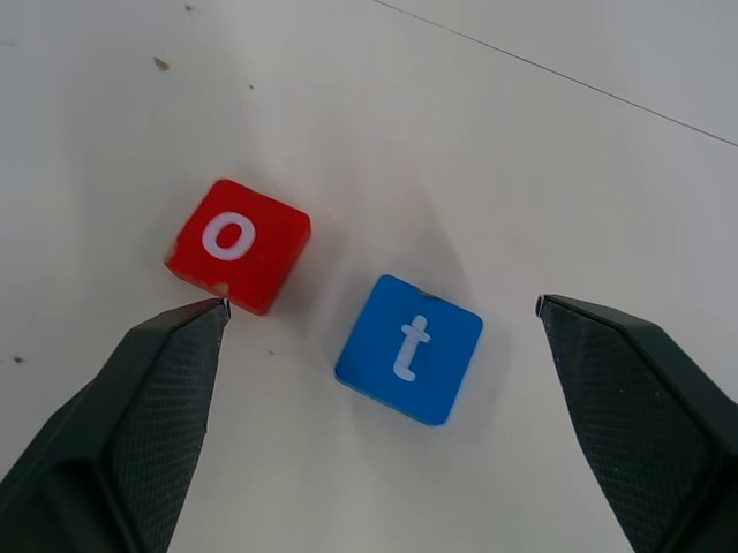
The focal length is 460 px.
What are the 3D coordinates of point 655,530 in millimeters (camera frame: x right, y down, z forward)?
(42, 37, 65)

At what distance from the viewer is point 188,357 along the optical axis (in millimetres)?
80

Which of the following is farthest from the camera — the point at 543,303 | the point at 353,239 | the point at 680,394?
the point at 353,239

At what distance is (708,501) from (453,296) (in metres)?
0.09

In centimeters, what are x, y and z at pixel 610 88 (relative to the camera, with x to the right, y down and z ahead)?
(10.2, -7.7, 18.5)

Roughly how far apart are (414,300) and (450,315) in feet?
0.04

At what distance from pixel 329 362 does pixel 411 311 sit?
30 mm

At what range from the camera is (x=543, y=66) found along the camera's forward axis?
7.39 inches

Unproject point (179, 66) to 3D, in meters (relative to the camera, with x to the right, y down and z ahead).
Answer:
(-0.071, -0.082, 0.175)

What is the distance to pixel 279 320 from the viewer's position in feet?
0.46

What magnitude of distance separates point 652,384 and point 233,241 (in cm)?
10.6

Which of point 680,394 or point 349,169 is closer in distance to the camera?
point 680,394

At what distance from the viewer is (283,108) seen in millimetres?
172

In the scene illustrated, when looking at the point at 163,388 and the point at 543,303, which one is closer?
the point at 163,388

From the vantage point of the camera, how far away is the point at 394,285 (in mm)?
129

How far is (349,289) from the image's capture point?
14.5cm

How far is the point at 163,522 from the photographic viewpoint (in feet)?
0.23

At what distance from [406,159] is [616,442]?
0.12 metres

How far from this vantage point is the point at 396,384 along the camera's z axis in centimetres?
11.9

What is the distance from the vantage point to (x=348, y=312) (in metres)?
0.14

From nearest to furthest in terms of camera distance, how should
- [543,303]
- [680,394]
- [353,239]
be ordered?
[680,394]
[543,303]
[353,239]

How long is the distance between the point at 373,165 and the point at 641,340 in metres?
0.11

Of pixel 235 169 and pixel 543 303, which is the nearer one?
pixel 543 303
